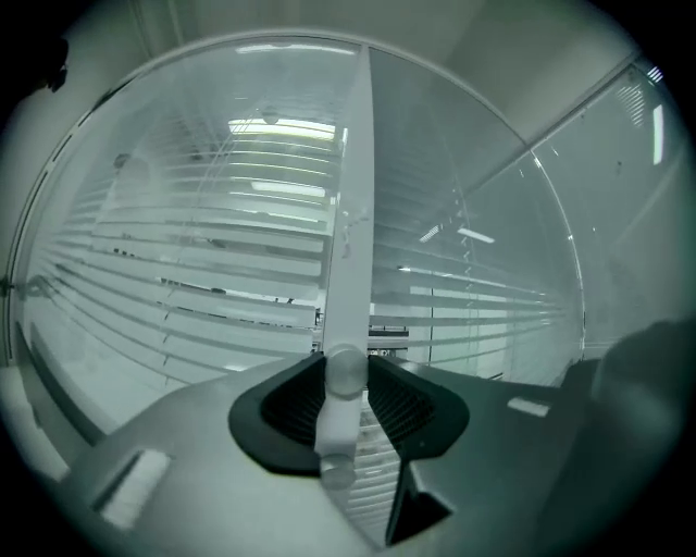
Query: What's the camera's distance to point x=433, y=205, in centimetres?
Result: 21.0 centimetres
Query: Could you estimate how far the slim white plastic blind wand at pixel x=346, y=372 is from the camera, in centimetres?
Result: 10.1 centimetres
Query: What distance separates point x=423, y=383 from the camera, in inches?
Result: 2.4 inches
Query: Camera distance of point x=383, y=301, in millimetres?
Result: 167 millimetres
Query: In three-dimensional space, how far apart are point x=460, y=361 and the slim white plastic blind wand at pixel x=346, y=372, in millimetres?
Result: 166 millimetres
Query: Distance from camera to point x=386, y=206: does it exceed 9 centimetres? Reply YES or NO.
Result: YES
